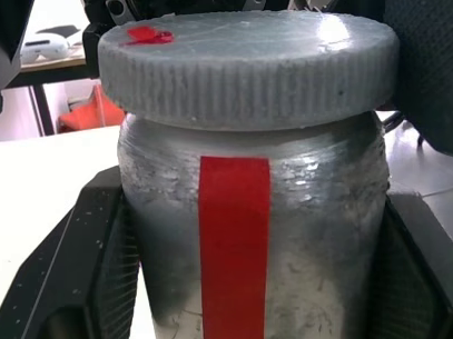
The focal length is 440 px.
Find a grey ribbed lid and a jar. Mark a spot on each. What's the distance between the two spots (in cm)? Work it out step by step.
Grey ribbed lid: pixel (245, 69), depth ≈ 5.7 cm
Jar: pixel (240, 258), depth ≈ 6.4 cm
Offset across the image ≈ 2.6 cm
Depth offset = 6.4 − 5.7 = 0.7 cm
Straight-line distance = √(offset across the image² + depth offset²) = √(2.6² + 0.7²) = 2.7 cm
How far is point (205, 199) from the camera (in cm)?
6.2
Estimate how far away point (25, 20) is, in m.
0.106
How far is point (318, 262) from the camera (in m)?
0.067
